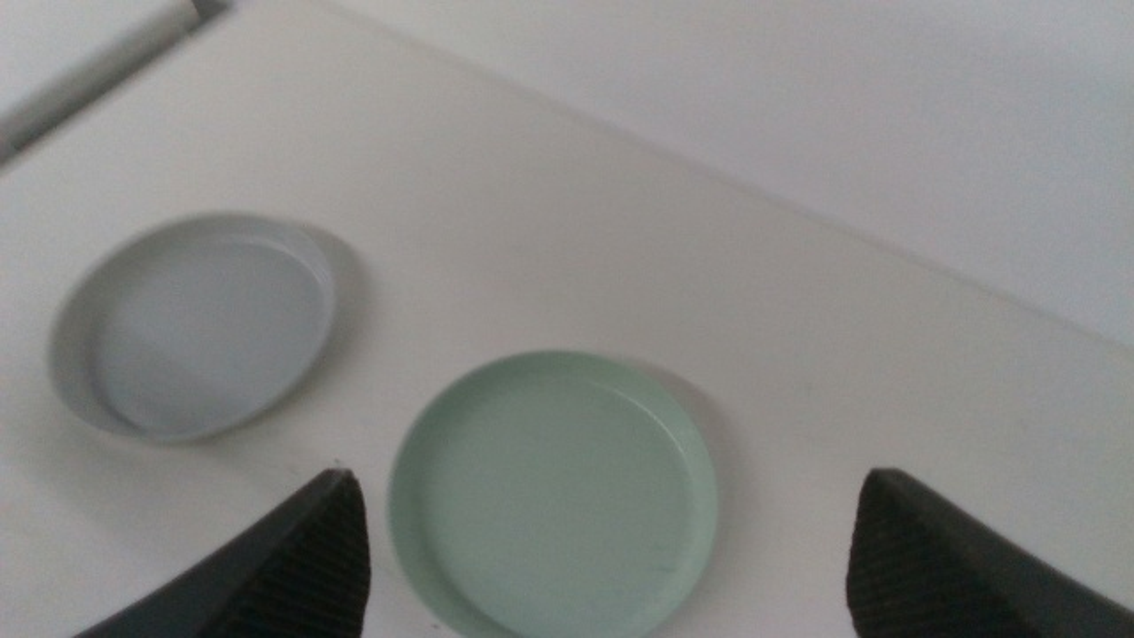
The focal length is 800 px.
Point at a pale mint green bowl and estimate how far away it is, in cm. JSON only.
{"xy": [553, 486], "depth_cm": 47.6}
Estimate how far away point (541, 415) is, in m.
0.50
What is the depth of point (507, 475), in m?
0.48
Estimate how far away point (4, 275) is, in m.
0.59
